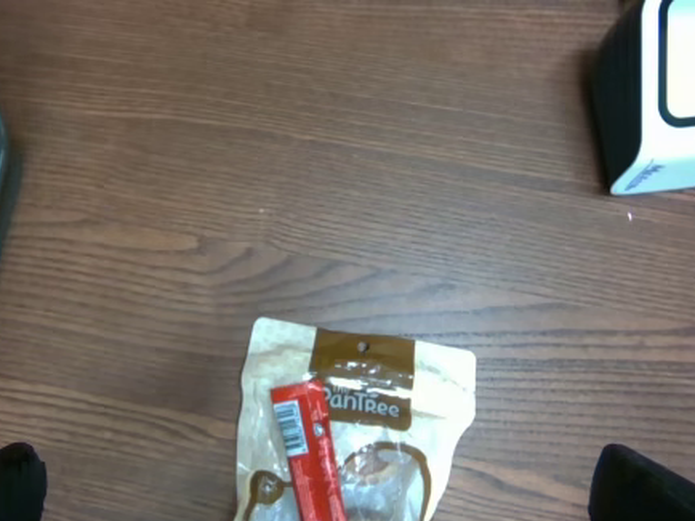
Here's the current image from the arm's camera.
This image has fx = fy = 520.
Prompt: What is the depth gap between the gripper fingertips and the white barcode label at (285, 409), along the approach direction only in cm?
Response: 19.0 centimetres

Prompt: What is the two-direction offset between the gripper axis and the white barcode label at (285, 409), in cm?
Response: Left by 1.5 centimetres / down by 13.9 centimetres

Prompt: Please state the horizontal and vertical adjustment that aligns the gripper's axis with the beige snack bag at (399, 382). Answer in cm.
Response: Right by 5.9 centimetres / down by 13.5 centimetres

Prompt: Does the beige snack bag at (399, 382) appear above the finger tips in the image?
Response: Yes

